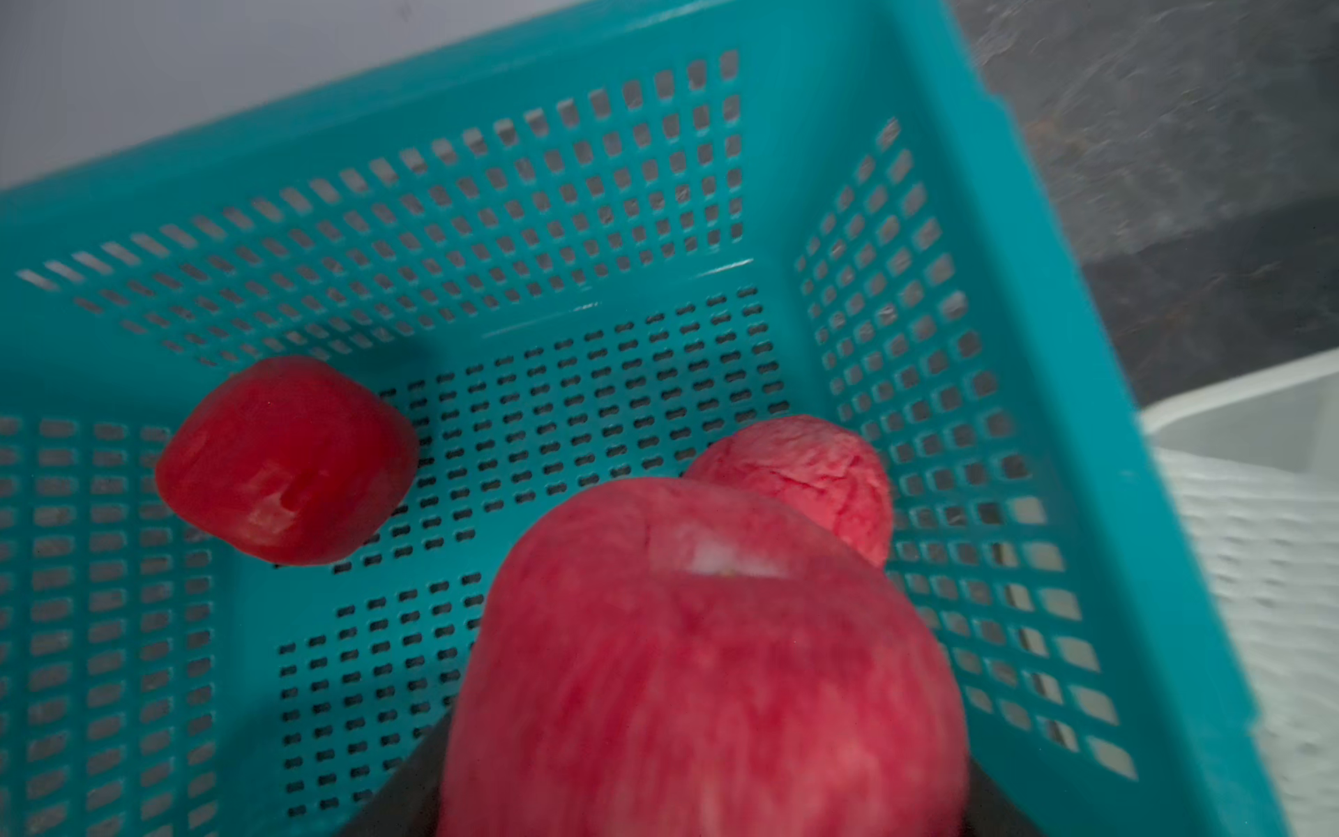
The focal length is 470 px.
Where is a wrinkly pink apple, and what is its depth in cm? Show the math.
Position in the image: (805, 478)
Edges: (730, 436), (892, 512)
Span in the image = √((892 − 730)² + (512 − 436)²) = 179 px
True span ≈ 5.4 cm
Depth = focal length × true span / span in the image = 470 × 5.4 / 179 = 14.2 cm
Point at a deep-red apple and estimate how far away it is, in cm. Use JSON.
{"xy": [287, 460], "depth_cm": 16.2}
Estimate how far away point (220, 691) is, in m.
0.205
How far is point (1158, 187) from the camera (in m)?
0.215
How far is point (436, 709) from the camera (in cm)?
20.3
